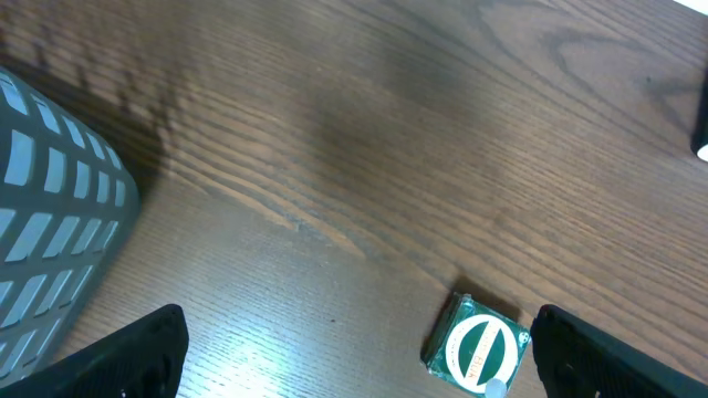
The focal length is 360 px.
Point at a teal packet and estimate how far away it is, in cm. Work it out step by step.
Position in the image: (476, 348)
Edges: (435, 326), (517, 369)
Size in pixels = sqrt((517 - 435)**2 + (369 - 326)**2) = 93 px
Real size ~ 6.7 cm
Distance = focal length * real size / size in pixels = 360 * 6.7 / 93 = 25.9 cm
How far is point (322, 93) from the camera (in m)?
0.310
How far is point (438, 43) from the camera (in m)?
0.328
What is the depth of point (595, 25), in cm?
34.7
